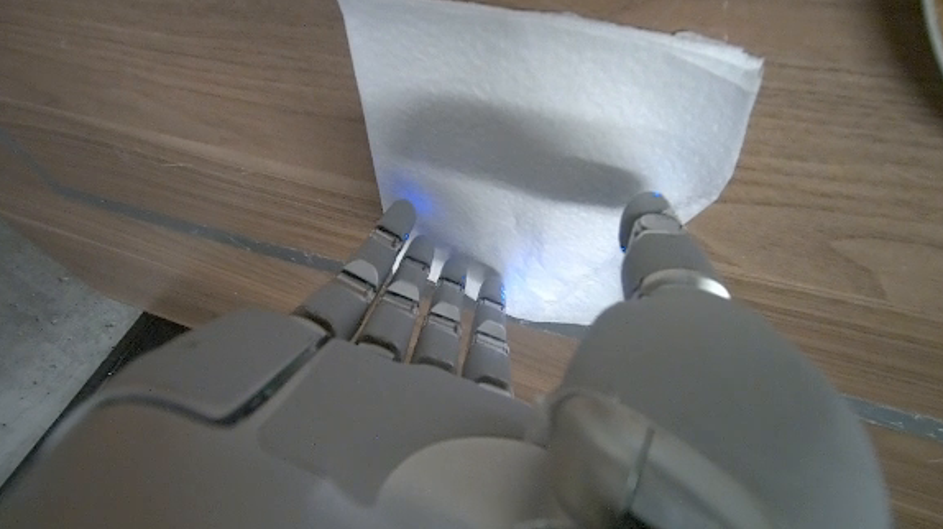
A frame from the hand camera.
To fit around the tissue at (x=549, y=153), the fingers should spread 14.8 cm.
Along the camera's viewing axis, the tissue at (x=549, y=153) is 14.7 cm out.
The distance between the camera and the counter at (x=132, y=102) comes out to 21.2 cm.
